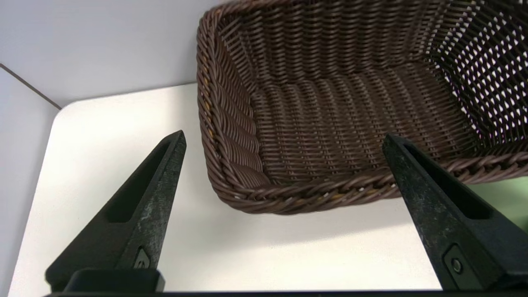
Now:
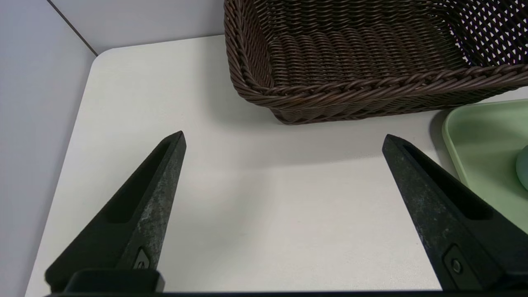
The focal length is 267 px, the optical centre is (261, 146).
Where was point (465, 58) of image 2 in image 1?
[464, 110]
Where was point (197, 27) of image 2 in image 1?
[171, 75]
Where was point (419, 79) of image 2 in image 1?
hidden
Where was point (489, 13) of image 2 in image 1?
[488, 65]
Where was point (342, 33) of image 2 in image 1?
[332, 81]
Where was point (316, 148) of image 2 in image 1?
[310, 222]
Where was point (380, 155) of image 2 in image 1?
[380, 227]
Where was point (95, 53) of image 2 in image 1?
[58, 107]
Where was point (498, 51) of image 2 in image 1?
[500, 107]
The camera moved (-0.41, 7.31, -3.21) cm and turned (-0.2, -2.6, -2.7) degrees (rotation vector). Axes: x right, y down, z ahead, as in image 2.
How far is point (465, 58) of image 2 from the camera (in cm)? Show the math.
Same point in image 1: (464, 110)
Lens distortion: small
Without the rotation = (464, 110) rotated by (0.2, 2.6, 2.7) degrees = (485, 118)
Shift in y = 118 - 58 = 60 px
Pixels from centre = 118 - 146 = -28 px
Depth = (focal length · move down - pixels from centre · move ahead) / shift = (267 · 7.31 - (-28) · (-3.21)) / 60 = (1951.77 - 89.88) / 60 = 1861.89 / 60 = 31.0 cm
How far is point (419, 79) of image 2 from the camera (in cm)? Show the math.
Same point in image 1: hidden, so can't triangulate
Estimated depth ≈ 19.8 cm
